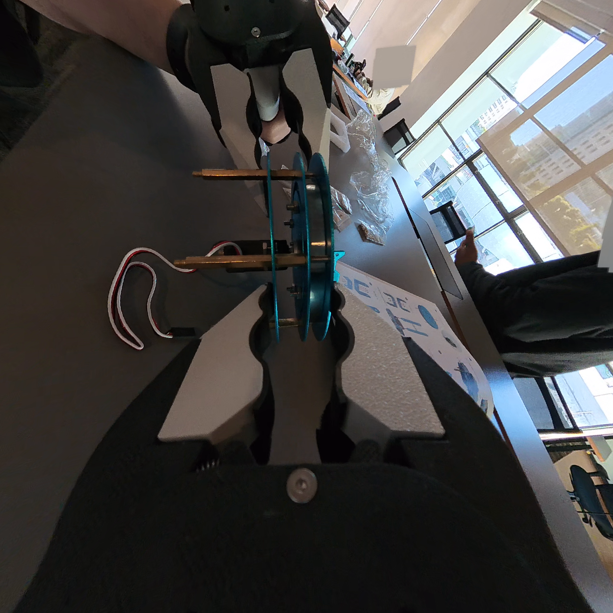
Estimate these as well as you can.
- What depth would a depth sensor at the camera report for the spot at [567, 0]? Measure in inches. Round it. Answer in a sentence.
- The z-distance from the camera to the spot at [567, 0] is 119 inches.
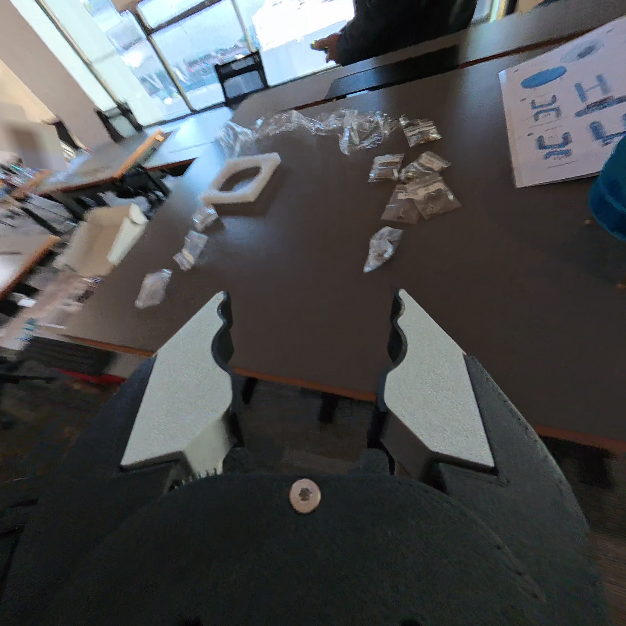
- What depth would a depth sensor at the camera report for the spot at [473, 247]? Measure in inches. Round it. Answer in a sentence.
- The z-distance from the camera to the spot at [473, 247] is 10 inches.
